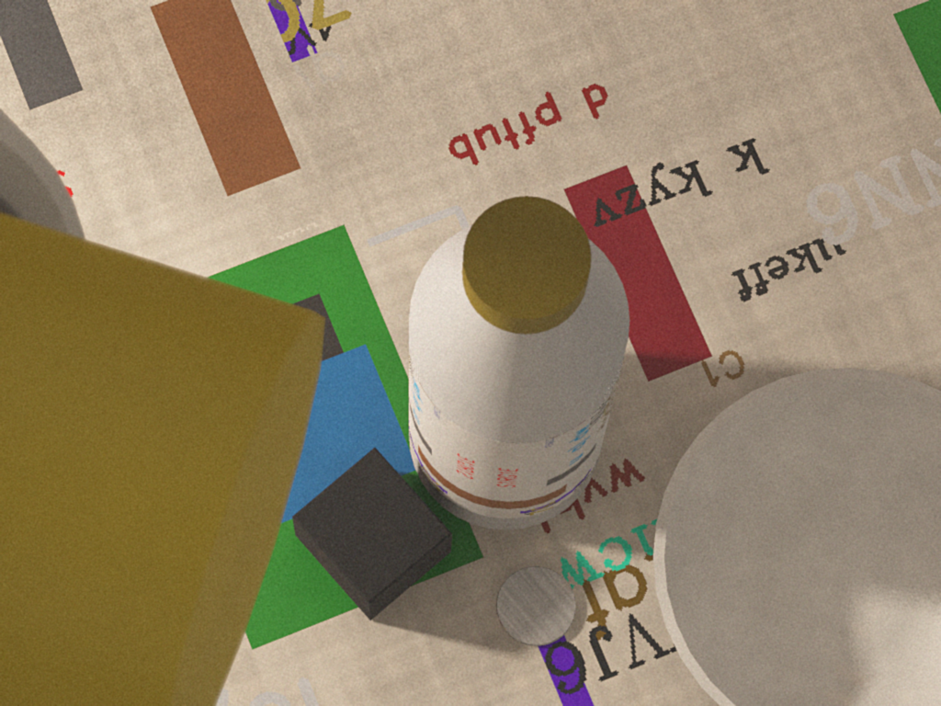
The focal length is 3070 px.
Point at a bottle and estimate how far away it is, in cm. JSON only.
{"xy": [514, 364], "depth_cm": 73.9}
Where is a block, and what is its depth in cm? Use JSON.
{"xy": [372, 533], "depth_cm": 84.5}
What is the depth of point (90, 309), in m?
0.409
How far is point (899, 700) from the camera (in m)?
0.850
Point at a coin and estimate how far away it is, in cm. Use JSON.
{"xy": [536, 606], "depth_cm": 86.4}
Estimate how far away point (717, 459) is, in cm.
85.6
